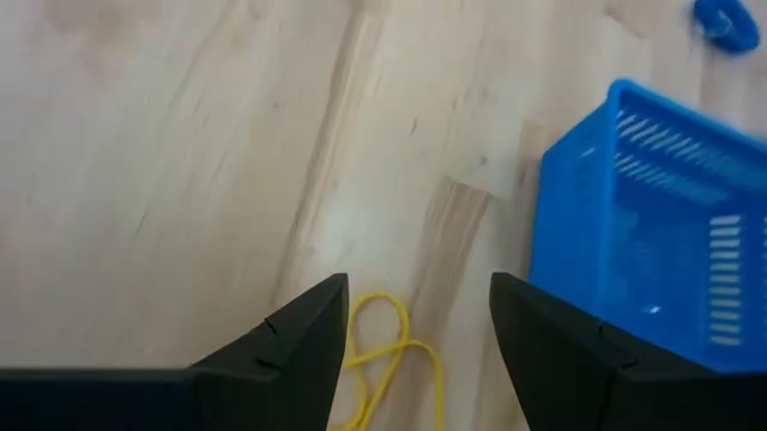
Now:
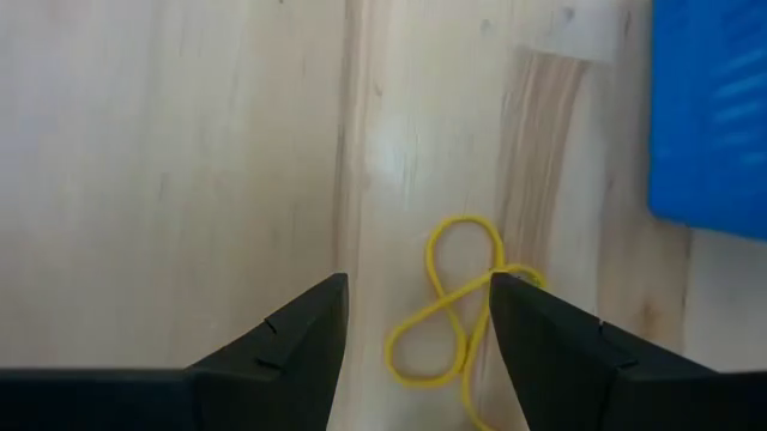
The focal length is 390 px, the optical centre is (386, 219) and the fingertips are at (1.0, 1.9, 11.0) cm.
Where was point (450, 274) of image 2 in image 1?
[364, 339]
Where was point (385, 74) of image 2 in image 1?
[342, 173]
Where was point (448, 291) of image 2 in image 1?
[361, 353]
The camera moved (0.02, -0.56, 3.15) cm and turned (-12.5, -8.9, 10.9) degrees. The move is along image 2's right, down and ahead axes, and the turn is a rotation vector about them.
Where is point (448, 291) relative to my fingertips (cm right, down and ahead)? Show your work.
Match in image 1: (361, 353)
Lens distortion: small
Without the rotation = (361, 353) rotated by (12.5, 8.9, -10.9) degrees = (438, 261)
Parallax in y = 261 - 291 = -30 px
Pixels from centre = 261 - 219 = 42 px
Depth = (focal length × move down - pixels from centre × move ahead) / parallax = (390 × (-0.56) - 42 × 3.15) / (-30) = (-218.4 - 132.3) / (-30) = -350.7 / (-30) = 11.7 cm
Right of the camera = (x - centre x) × depth / focal length = (448 - 386) × 11.7 / 390 = 1.9 cm
Down from the camera = (y - centre y) × depth / focal length = (291 - 219) × 11.7 / 390 = 2.2 cm
From the fingertips = (right, down, depth) - fingertips = (1.9, 2.2, 11.7) - (1.0, 1.9, 11.0) = (0.9, 0.3, 0.7) cm
Would the fingertips close on that exact spot? maybe
